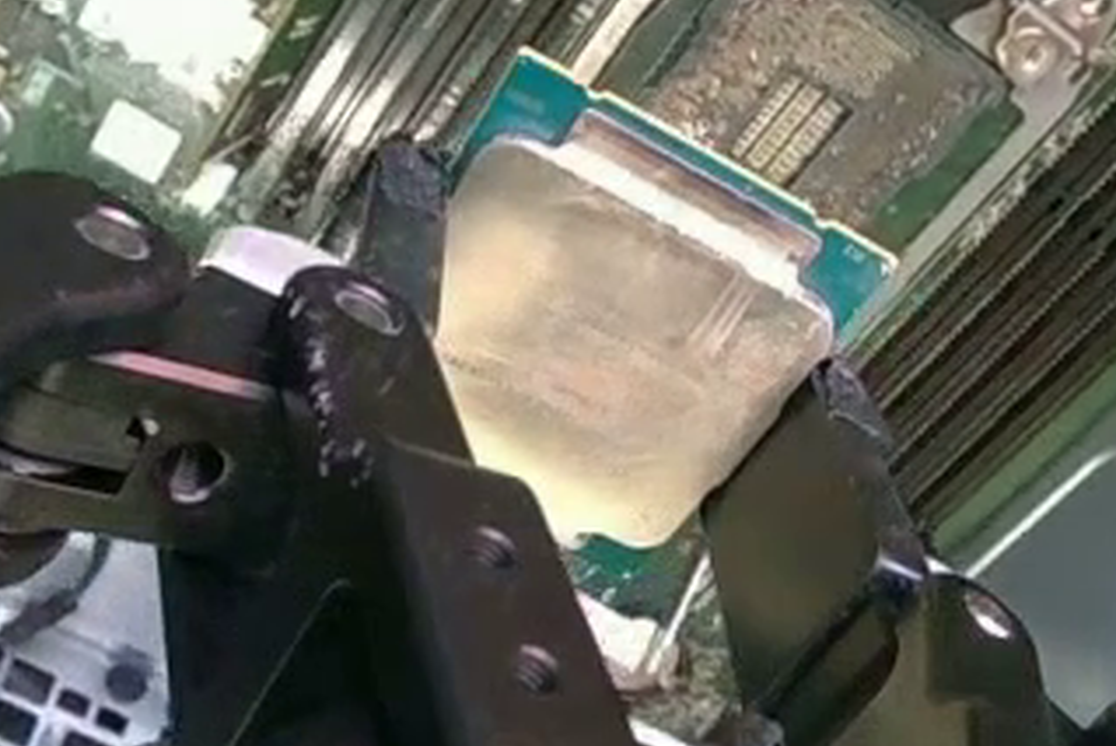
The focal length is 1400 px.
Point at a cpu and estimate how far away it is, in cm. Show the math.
Position in the image: (631, 323)
Endpoints: (445, 228), (769, 422)
Apparent span = √((769 - 445)² + (422 - 228)²) = 378 px
Physical span ≈ 4.1 cm
Distance = focal length · physical span / apparent span = 1400 · 4.1 / 378 = 15.2 cm
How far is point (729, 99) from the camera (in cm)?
23.9
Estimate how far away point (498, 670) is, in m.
0.076
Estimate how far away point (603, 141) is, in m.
0.135
